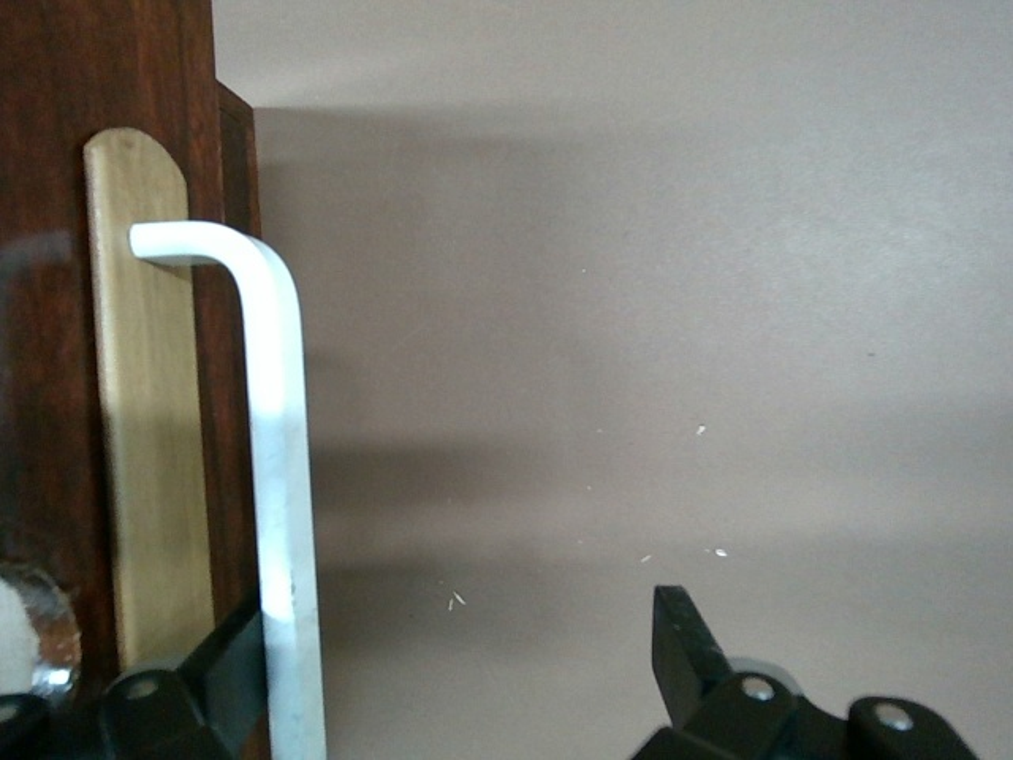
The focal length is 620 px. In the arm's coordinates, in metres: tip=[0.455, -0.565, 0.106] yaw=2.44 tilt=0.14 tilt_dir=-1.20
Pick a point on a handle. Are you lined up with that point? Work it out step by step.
Handle: at (284, 475)
Going straight down, the gripper lands at: (520, 517)
Offset right in the picture ≈ -0.030 m
Offset up in the picture ≈ 0.046 m
Picture right, in the arm's axes = (cos(yaw), sin(yaw)) = (cos(2.44), sin(2.44)) = (-0.764, 0.645)
Picture up, in the arm's axes = (-sin(yaw), cos(yaw)) = (-0.645, -0.764)
Move = offset right × picture right + offset up × picture up = -0.030 × (-0.764, 0.645) + 0.046 × (-0.645, -0.764) = (-0.007, -0.054) m
Target = tip + move = (0.455, -0.565) + (-0.007, -0.054) = (0.448, -0.619) m
Length of the move = √((-0.007)² + (-0.054)²) = 0.054 m
Lined up (within 0.02 m)? 0.054 ≥ 0.02, so no
